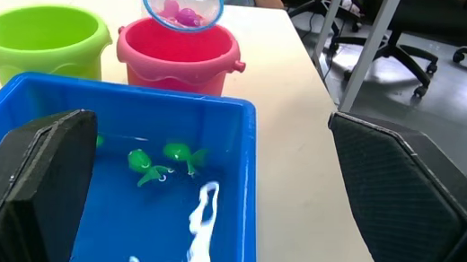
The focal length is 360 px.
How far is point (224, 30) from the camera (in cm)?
31.6
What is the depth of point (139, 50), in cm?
32.9
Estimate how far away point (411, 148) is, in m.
0.069
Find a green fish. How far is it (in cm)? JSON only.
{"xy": [178, 152], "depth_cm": 28.4}
